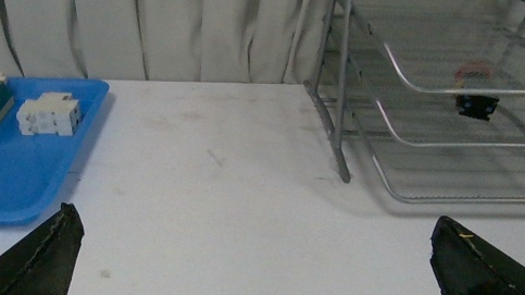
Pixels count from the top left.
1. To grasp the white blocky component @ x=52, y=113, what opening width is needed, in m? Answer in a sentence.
The span of the white blocky component @ x=52, y=113 from edge to edge is 0.084m.
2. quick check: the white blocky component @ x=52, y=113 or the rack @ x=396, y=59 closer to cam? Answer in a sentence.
Checking the white blocky component @ x=52, y=113 against the rack @ x=396, y=59, the one with less depth is the rack.
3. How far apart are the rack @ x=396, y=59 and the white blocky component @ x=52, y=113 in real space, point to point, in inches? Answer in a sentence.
The actual distance between the rack @ x=396, y=59 and the white blocky component @ x=52, y=113 is close to 16.9in.
